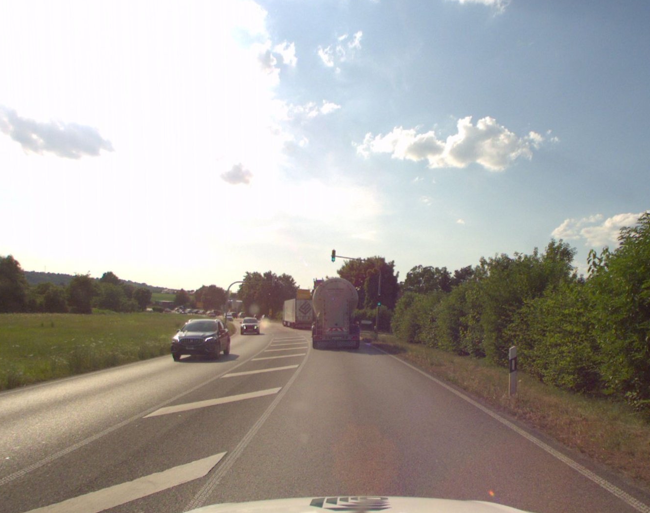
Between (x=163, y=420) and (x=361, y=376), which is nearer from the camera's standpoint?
(x=163, y=420)

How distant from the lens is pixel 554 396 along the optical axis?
925 cm

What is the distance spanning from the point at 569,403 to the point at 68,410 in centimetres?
886

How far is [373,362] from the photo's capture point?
17.0 meters

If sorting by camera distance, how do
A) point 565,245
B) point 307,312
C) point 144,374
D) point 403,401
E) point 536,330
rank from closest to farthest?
point 403,401, point 536,330, point 144,374, point 565,245, point 307,312

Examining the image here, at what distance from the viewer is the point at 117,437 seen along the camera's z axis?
6207 mm

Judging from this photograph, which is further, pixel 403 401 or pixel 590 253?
pixel 590 253

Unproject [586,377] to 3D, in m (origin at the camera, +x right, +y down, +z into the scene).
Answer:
(5.49, 2.51, 9.58)

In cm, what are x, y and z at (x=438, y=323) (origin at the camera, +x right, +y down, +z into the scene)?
(553, 325, 2275)

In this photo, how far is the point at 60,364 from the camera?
13732 mm

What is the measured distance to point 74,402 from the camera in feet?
29.0

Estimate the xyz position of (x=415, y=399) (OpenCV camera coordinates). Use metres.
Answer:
(1.75, 2.72, 8.82)

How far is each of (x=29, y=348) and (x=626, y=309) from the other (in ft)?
66.0

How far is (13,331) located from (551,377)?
91.8 ft

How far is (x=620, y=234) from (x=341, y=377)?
7.35 m

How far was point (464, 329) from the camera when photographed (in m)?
20.5

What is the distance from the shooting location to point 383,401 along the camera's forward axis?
8677mm

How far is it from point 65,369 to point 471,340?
561 inches

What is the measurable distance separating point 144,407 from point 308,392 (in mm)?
3281

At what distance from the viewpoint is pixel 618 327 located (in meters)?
7.93

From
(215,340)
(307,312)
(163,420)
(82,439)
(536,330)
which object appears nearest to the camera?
(82,439)

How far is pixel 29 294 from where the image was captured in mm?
81471

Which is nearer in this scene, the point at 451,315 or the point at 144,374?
the point at 144,374
